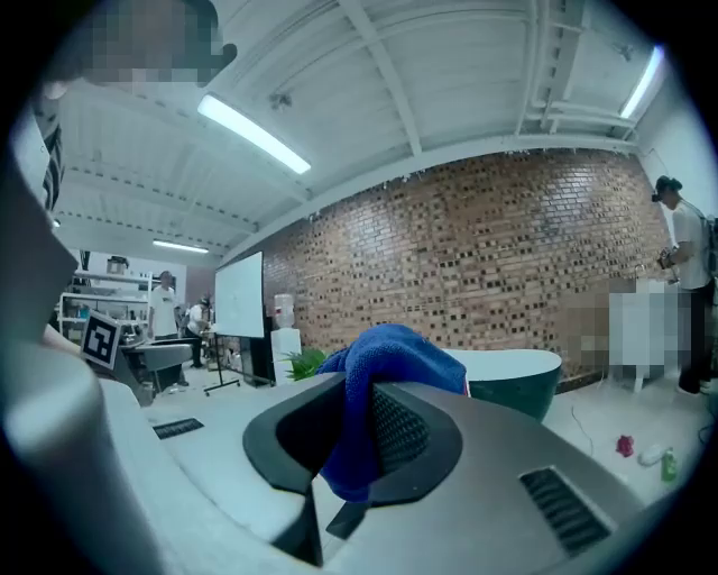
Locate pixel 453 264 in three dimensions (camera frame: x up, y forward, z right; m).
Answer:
(0.233, 1.623, 1.007)

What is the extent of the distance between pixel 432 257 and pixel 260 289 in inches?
75.81

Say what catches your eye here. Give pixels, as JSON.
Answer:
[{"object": "cloth", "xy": [386, 376]}]

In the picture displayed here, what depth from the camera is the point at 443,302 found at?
1.636m

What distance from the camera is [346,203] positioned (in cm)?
234.4

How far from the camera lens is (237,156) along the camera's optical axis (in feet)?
5.376

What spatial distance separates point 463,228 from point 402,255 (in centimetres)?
74.3

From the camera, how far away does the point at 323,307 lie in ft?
7.725

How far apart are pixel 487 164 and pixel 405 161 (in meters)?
1.051

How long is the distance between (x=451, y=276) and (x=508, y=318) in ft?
2.363

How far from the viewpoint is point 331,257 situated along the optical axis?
2.365 m

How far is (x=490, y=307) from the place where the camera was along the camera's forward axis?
4.657 ft

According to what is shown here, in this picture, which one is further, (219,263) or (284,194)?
(219,263)

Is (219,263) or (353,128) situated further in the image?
(219,263)

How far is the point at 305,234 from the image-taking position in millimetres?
2667

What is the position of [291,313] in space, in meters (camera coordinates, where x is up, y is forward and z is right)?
(-0.403, 2.422, -0.985)

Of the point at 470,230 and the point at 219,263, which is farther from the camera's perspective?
the point at 219,263

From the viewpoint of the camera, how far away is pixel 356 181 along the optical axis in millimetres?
2295
